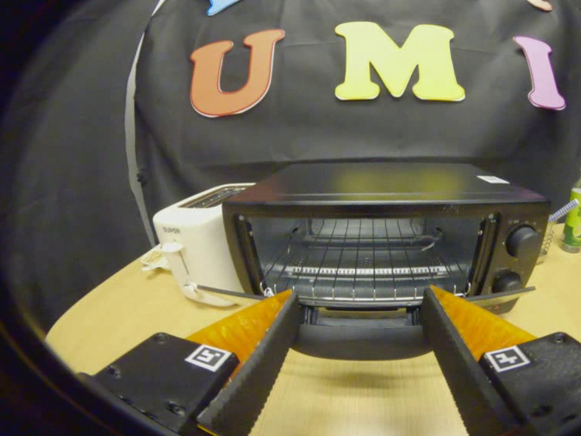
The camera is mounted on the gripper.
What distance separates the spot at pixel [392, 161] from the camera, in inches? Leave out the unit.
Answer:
21.9
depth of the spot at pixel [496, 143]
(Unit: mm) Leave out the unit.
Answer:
456
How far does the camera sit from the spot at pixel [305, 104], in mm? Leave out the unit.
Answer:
577
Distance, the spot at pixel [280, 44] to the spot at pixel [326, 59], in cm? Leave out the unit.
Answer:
15.5
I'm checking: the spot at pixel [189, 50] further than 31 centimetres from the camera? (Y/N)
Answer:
Y
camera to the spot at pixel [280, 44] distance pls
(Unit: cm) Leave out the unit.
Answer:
54.5
